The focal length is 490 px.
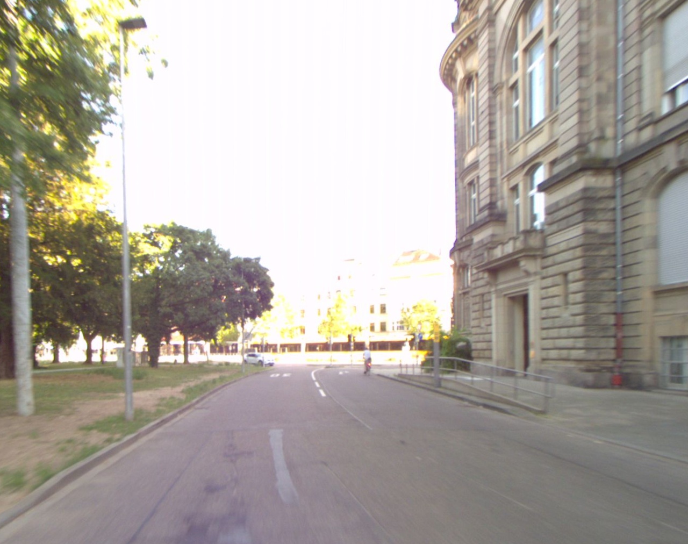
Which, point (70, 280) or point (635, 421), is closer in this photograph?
point (635, 421)

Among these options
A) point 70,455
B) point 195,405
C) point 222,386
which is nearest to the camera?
point 70,455

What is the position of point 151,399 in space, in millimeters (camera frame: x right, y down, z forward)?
(-6459, 4168, 14907)

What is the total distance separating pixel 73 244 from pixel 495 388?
17.3 meters

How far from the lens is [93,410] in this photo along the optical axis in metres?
11.6

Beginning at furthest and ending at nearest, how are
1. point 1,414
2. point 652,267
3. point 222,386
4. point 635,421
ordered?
point 222,386
point 652,267
point 635,421
point 1,414

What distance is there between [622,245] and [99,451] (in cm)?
1541

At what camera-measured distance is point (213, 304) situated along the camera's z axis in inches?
1220

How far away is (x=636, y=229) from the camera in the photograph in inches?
632

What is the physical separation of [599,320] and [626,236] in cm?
251

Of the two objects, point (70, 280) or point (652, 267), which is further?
point (70, 280)

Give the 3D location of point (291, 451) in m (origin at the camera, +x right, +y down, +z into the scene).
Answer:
(-0.91, 2.97, 7.70)

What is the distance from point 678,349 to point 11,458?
1588 cm

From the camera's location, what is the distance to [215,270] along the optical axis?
31315mm

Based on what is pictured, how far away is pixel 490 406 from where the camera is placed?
1437cm

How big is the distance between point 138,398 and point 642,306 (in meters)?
15.3

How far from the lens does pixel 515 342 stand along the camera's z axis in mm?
20562

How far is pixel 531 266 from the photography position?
1857 centimetres

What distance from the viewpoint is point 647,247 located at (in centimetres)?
1567

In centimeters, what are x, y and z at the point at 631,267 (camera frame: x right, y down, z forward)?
(796, 9, 1608)

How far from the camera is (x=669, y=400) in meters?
14.1

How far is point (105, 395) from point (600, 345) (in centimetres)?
1581

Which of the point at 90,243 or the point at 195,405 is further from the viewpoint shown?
the point at 90,243
